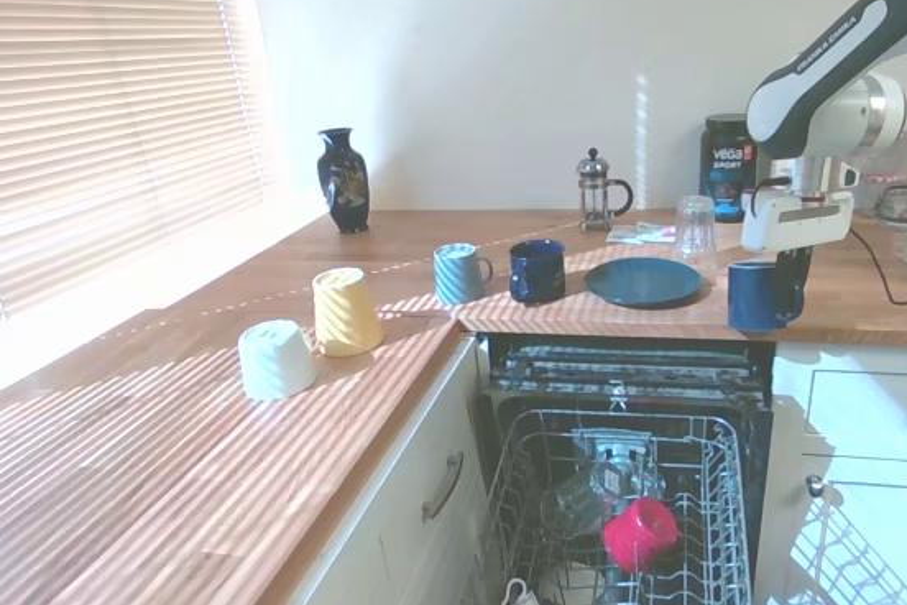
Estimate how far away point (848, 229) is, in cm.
93.6
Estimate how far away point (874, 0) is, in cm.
60.5
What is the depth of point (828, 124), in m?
0.724
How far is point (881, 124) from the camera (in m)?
0.736
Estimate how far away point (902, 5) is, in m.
0.580
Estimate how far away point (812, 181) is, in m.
0.842
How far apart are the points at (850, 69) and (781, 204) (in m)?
0.230
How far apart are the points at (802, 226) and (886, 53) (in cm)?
29.9
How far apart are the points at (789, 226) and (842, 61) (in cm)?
26.4
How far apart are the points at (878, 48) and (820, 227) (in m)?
0.333
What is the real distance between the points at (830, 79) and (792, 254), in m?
0.290
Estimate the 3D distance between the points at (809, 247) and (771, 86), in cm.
26.9
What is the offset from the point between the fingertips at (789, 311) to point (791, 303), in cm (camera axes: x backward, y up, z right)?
1.8, 1.2, -0.5
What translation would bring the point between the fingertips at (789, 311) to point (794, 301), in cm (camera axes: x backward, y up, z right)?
1.7, 1.4, 0.0
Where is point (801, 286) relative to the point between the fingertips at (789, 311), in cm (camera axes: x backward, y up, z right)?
1.7, 3.5, 0.9
